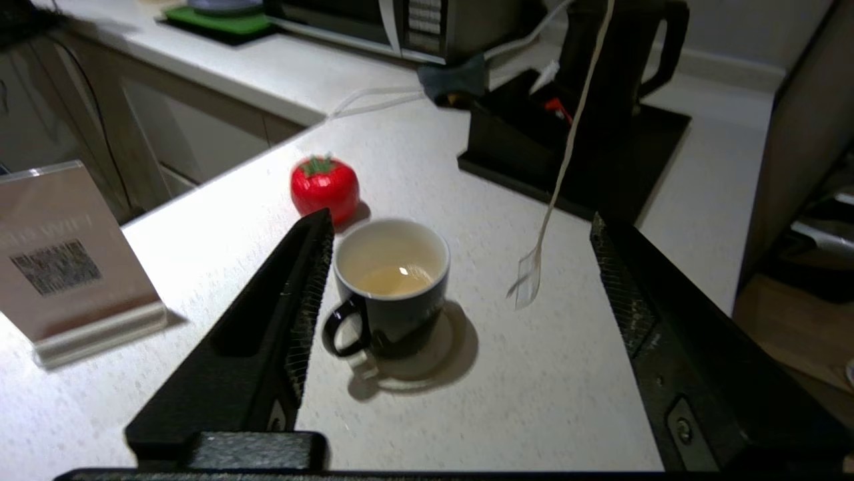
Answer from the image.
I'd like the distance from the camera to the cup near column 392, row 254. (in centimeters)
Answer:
36.8 centimeters
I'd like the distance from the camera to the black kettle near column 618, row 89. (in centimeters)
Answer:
61.9 centimeters
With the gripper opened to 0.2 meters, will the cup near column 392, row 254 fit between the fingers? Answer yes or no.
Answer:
Yes
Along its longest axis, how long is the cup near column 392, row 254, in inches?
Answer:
4.7 inches
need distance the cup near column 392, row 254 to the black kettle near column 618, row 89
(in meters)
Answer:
0.455 meters
